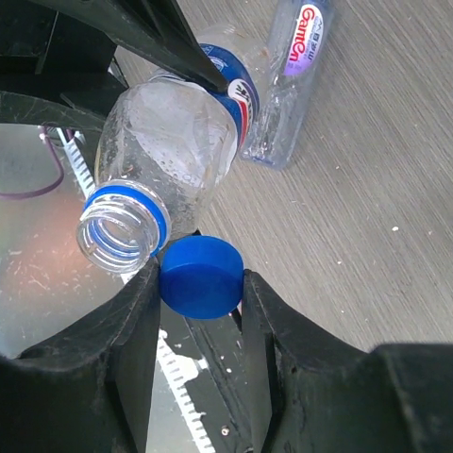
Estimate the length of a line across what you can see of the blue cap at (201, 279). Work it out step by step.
Actual size: about 2.9 cm
Edges: (201, 236), (201, 318)
Size in the image = 318 - 236 = 82 px
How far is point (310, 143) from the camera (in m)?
0.418
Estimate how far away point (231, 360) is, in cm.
47.7
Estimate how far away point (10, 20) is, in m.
0.190
